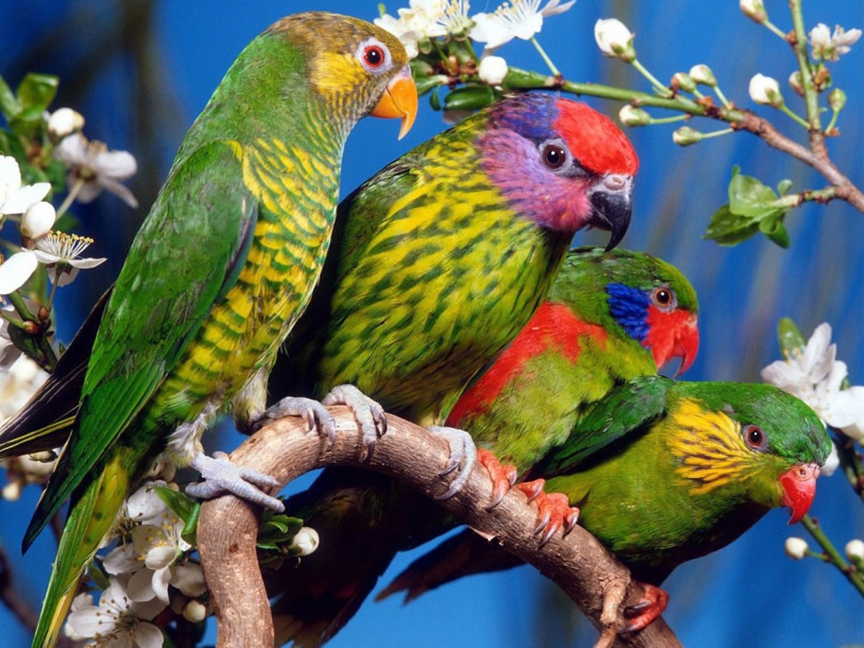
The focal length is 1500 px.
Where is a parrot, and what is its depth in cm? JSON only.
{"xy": [663, 479], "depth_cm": 42.8}
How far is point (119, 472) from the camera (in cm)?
36.5
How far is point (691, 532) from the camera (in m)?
0.42
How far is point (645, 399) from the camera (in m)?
0.43
